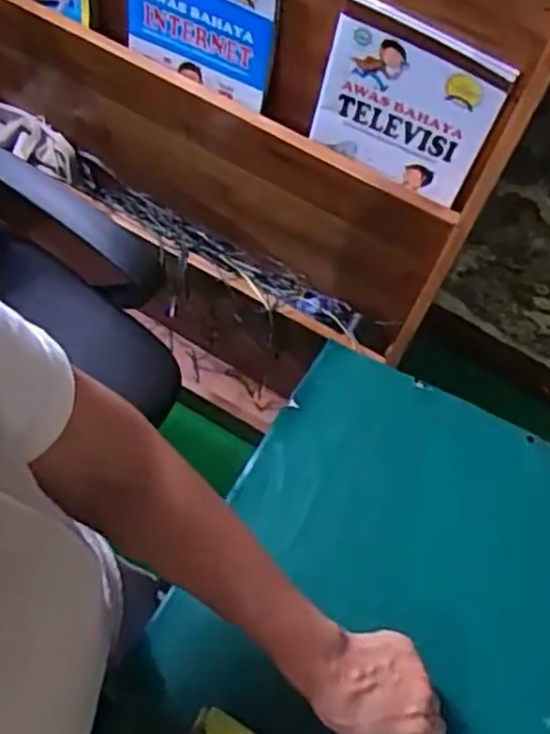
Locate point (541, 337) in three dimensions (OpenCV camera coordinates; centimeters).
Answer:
(46.9, -5.4, 127.7)

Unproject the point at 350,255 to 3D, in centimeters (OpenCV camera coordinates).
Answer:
(11.5, -16.9, 109.1)

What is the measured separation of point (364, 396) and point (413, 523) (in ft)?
0.415

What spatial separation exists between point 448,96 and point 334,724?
615 millimetres

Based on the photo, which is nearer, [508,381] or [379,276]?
[379,276]

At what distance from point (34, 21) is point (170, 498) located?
782 mm

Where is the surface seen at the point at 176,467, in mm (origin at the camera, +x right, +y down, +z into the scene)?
(-63, 64, 473)

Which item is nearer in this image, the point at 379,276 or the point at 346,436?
the point at 346,436

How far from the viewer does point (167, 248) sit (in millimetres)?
1110

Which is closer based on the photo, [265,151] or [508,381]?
[265,151]

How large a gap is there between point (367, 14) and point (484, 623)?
61.1 centimetres

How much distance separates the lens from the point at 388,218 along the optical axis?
0.894m

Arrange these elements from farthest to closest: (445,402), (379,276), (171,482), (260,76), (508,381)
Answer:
(508,381) > (379,276) > (260,76) > (445,402) > (171,482)

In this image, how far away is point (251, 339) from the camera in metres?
1.211

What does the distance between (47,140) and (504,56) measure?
72.5cm

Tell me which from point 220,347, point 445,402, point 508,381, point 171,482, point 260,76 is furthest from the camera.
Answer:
point 508,381

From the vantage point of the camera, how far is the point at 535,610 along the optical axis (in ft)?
2.150

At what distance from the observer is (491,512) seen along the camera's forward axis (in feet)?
2.227

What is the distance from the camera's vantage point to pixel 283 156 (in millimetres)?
911

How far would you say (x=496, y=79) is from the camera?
2.412 ft

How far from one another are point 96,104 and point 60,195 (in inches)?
11.28

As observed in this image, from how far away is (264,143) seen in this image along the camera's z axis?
0.911 meters

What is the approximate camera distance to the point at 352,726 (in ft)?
1.732
